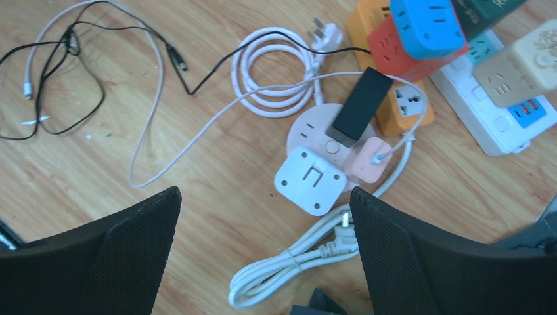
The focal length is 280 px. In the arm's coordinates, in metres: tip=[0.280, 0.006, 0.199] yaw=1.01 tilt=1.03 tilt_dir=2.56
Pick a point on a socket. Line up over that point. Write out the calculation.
Socket: pixel (504, 131)
Where the gripper would land: (267, 198)
Gap right in the image ≈ 0.261 m
Gap up in the image ≈ 0.071 m
Image right, in the arm's axes = (cos(yaw), sin(yaw)) = (cos(1.01), sin(1.01)) = (0.532, 0.847)
Image up, in the arm's axes = (-sin(yaw), cos(yaw)) = (-0.847, 0.532)
Move = gap right * image right + gap up * image up = 0.261 * (0.532, 0.847) + 0.071 * (-0.847, 0.532) = (0.079, 0.259) m
Goal = tip + move = (0.280, 0.006) + (0.079, 0.259) = (0.359, 0.265) m
Length of the move = sqrt(0.079^2 + 0.259^2) = 0.271 m
Lined up before the move (within 0.02 m)? 0.271 >= 0.02, so no
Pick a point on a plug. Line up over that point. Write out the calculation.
Plug: pixel (328, 35)
Where the gripper would land: (267, 198)
Gap right in the image ≈ 0.070 m
Gap up in the image ≈ 0.186 m
Image right, in the arm's axes = (cos(yaw), sin(yaw)) = (cos(1.01), sin(1.01)) = (0.532, 0.847)
Image up, in the arm's axes = (-sin(yaw), cos(yaw)) = (-0.847, 0.532)
Move = gap right * image right + gap up * image up = 0.070 * (0.532, 0.847) + 0.186 * (-0.847, 0.532) = (-0.120, 0.158) m
Goal = tip + move = (0.280, 0.006) + (-0.120, 0.158) = (0.160, 0.164) m
Length of the move = sqrt((-0.120)^2 + 0.158^2) = 0.198 m
Lined up before the move (within 0.02 m)? 0.198 >= 0.02, so no
